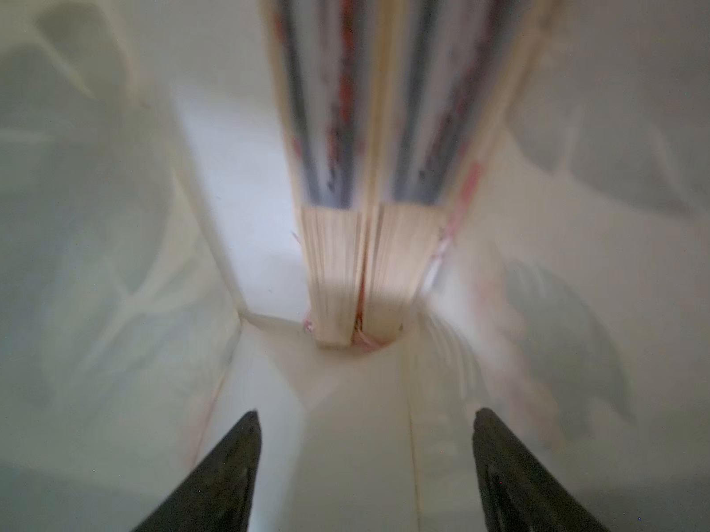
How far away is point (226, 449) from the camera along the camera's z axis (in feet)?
0.269

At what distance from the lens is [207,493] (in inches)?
2.86

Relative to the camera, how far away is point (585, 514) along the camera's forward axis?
2.39 inches

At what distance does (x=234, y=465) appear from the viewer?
0.084 m

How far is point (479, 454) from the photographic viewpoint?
0.084 meters

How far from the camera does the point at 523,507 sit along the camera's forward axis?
0.061 m

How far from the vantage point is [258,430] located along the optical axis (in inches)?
4.05

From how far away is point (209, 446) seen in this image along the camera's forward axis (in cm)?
19.8

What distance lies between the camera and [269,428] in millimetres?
196
